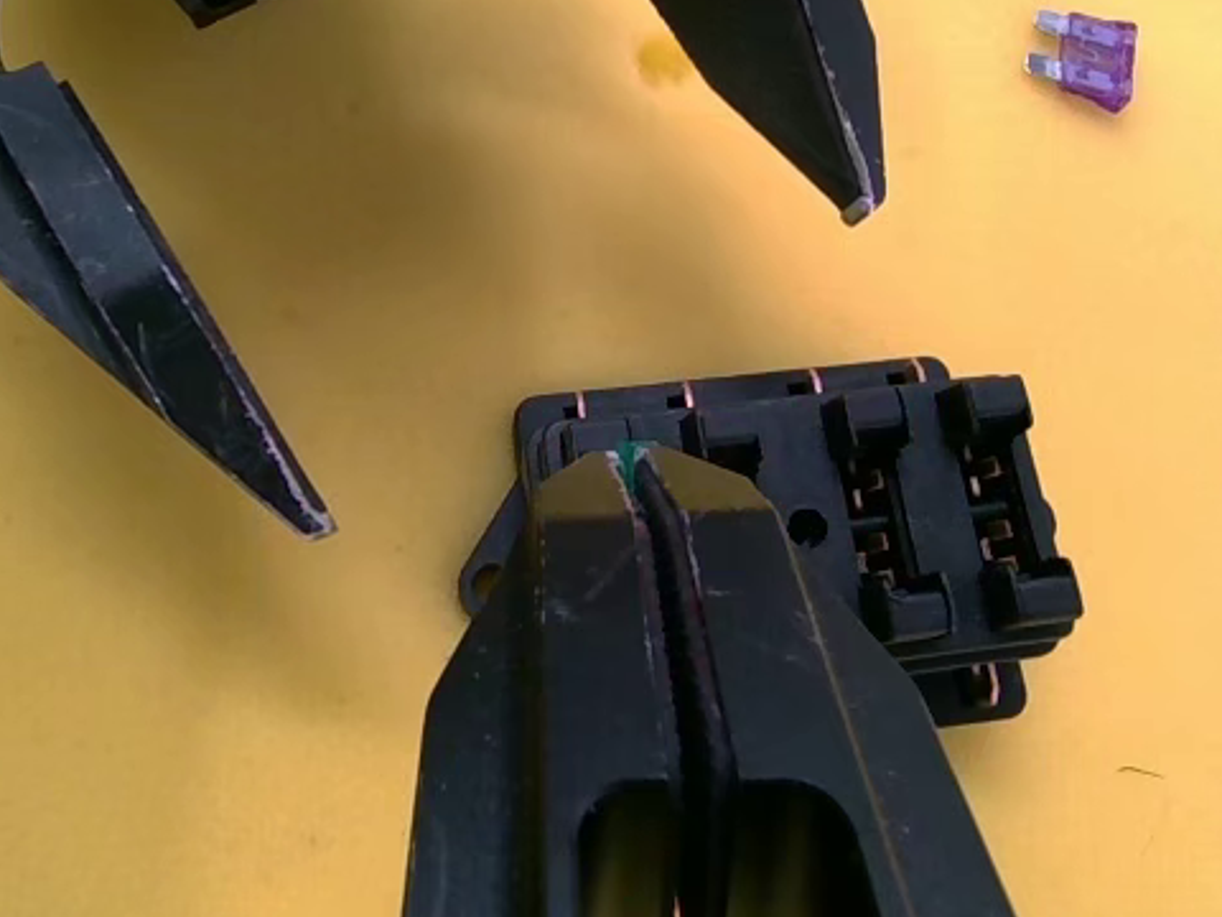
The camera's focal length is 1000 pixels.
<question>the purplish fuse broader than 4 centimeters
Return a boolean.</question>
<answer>false</answer>
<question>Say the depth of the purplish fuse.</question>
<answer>17.2 centimeters</answer>
